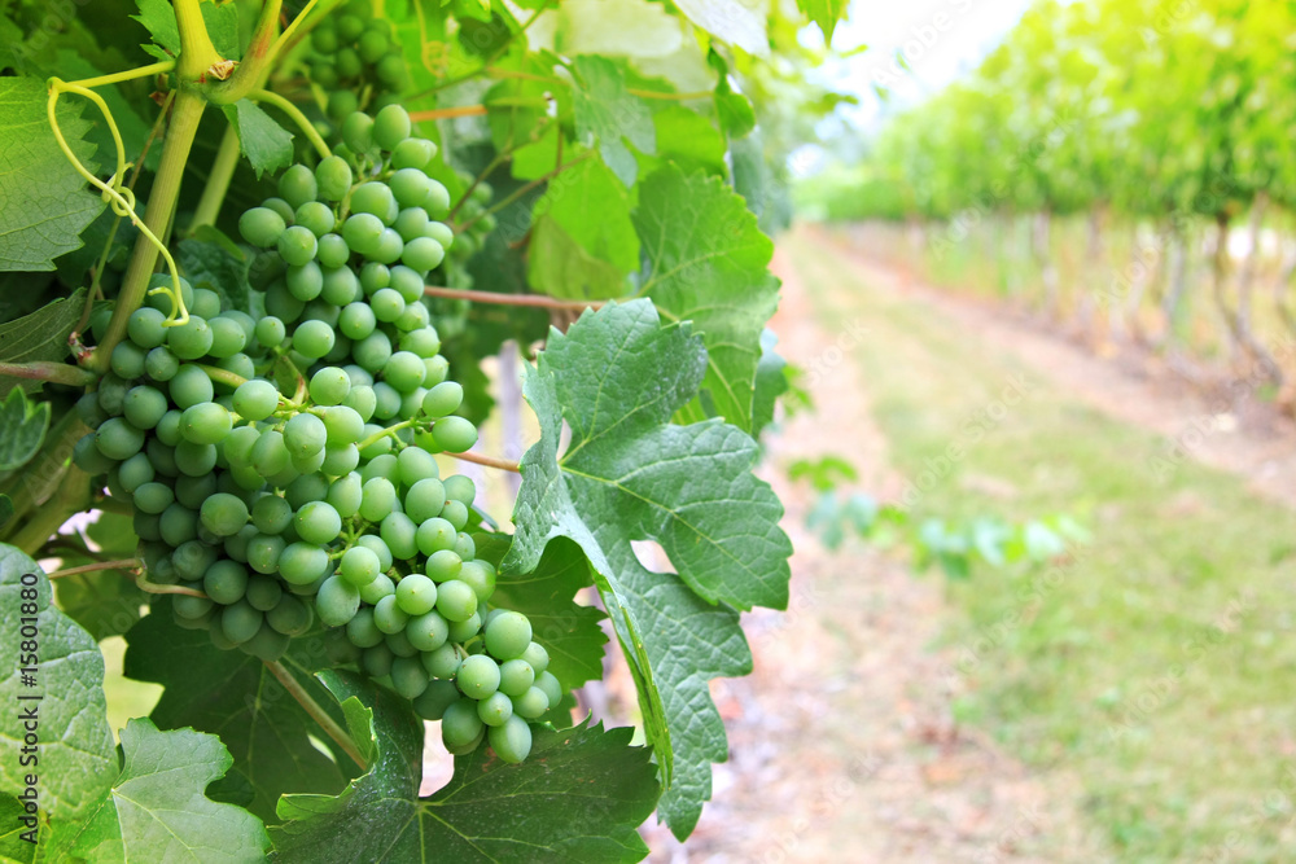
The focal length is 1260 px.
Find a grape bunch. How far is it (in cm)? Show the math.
Location: (323, 448)
Edges: (255, 210), (452, 749)
Size in pixels = √((452 - 255)² + (749 - 210)²) = 574 px
Actual size ≈ 13.3 cm
Distance from the camera = focal length · actual size / size in pixels = 1260 · 13.3 / 574 = 29.2 cm
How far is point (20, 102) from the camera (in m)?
0.287
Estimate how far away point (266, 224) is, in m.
0.303
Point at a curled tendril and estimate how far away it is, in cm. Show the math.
Location: (117, 187)
Edges: (57, 78), (187, 321)
Size in pixels = √((187 - 57)² + (321 - 78)²) = 276 px
Actual size ≈ 6.3 cm
Distance from the camera = focal length · actual size / size in pixels = 1260 · 6.3 / 276 = 28.8 cm
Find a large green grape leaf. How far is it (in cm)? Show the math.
Location: (657, 507)
Edges: (603, 308), (692, 825)
Size in pixels = √((692 - 603)² + (825 - 308)²) = 525 px
Actual size ≈ 14.7 cm
Distance from the camera = focal length · actual size / size in pixels = 1260 · 14.7 / 525 = 35.3 cm
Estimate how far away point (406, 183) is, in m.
0.319
